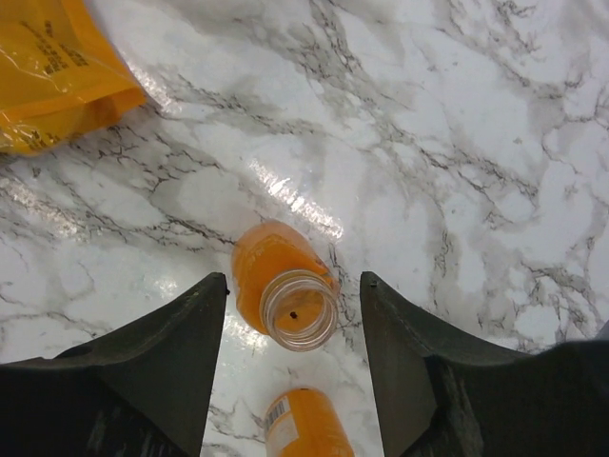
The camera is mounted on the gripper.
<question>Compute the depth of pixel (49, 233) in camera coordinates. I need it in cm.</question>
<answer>~25.6 cm</answer>
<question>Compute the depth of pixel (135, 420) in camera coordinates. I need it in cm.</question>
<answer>~7.2 cm</answer>
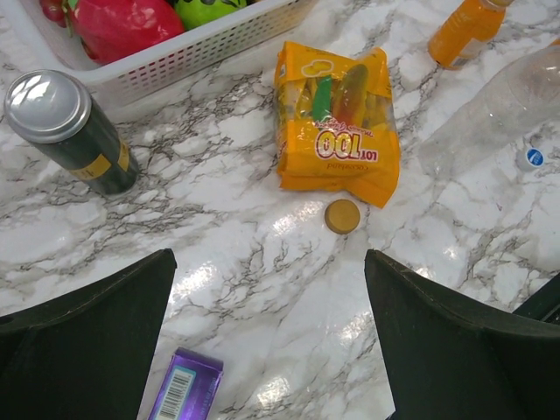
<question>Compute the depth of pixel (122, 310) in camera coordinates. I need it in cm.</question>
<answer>~10.4 cm</answer>
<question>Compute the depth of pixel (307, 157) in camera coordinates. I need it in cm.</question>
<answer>~34.3 cm</answer>
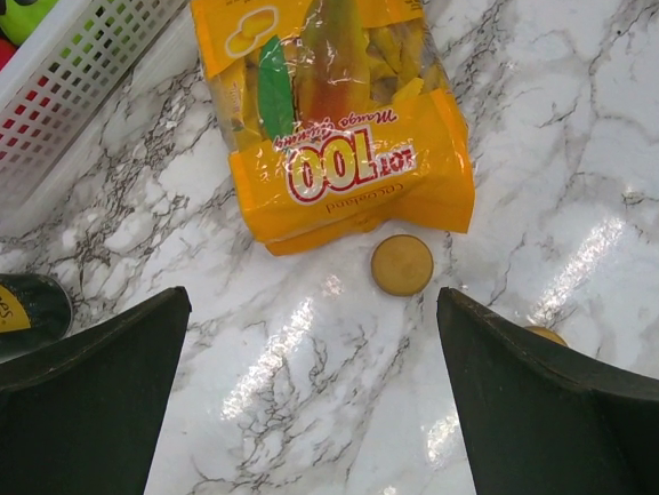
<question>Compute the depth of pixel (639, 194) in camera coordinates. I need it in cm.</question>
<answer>~28.3 cm</answer>
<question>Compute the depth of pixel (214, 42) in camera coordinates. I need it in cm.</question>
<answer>~25.2 cm</answer>
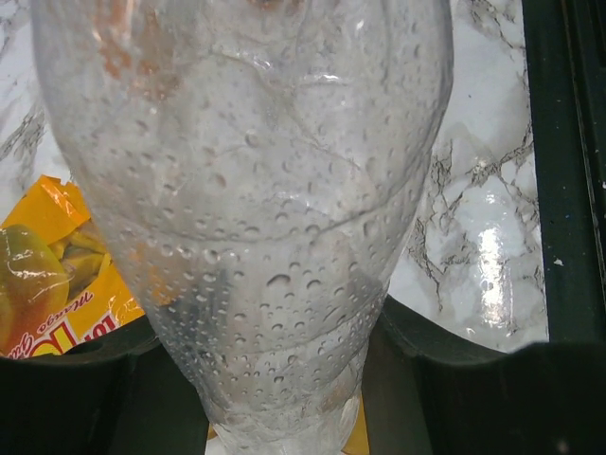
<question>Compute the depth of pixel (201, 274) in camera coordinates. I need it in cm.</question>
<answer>~6.1 cm</answer>
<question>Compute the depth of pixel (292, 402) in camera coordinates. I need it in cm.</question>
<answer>~9.5 cm</answer>
